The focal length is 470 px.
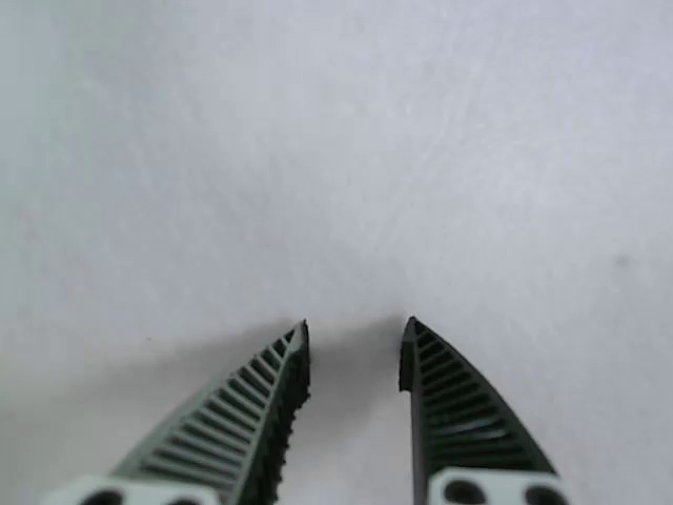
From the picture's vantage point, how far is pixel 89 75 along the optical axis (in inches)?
4.80

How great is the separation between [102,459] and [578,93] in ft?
0.531

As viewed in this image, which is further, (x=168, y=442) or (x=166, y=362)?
(x=166, y=362)

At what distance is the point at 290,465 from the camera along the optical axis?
122 millimetres

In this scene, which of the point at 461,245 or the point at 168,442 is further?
the point at 461,245

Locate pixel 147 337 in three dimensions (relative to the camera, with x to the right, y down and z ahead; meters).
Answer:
(-0.047, 0.021, 0.120)

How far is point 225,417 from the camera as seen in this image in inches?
3.63

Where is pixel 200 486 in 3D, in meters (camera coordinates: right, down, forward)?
(-0.021, 0.036, 0.074)

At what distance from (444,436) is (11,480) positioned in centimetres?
10.4

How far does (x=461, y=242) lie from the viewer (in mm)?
131

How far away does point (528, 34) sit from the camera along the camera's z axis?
138mm

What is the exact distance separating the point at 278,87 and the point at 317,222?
3.8 cm

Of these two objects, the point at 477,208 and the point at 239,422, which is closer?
the point at 239,422

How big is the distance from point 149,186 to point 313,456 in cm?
8.1

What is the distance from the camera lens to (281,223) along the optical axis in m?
0.126

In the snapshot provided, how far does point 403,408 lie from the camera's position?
0.126 m

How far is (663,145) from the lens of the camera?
0.141m

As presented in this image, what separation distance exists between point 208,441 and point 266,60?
0.095m

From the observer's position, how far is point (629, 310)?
0.447 feet

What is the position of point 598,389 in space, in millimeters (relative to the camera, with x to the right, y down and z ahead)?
(74, 38, 133)

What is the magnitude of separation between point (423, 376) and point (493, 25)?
101mm
